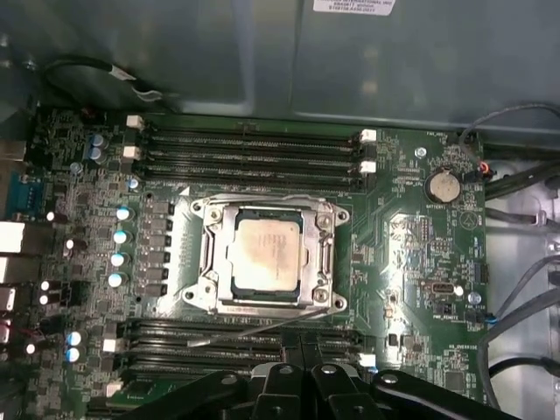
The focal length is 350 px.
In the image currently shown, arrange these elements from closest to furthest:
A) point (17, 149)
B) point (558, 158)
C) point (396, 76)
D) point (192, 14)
point (192, 14) < point (396, 76) < point (17, 149) < point (558, 158)

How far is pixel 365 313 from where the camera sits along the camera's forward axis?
21.8 centimetres

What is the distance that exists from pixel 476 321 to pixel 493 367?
0.03m

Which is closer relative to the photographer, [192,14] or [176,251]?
[192,14]

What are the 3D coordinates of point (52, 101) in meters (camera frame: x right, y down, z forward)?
(-0.144, -0.072, 0.220)

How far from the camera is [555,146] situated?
24.6 cm

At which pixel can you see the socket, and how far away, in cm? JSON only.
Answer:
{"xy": [269, 302], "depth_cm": 21.2}

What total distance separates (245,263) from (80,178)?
0.400ft

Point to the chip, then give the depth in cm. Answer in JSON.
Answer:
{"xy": [267, 255], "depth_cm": 21.4}

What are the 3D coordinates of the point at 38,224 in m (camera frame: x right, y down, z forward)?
(-0.143, 0.006, 0.204)

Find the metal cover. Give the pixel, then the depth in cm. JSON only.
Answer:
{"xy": [212, 254], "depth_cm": 21.6}

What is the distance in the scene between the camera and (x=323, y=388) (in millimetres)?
103

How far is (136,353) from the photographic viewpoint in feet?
0.68

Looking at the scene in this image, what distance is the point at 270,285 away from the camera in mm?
211

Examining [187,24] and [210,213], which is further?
[210,213]

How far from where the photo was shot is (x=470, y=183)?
0.23 m

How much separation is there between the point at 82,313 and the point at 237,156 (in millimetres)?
139

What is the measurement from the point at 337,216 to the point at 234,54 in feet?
0.38

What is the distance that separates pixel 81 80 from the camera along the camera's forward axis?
196mm

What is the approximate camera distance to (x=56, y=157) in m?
0.23
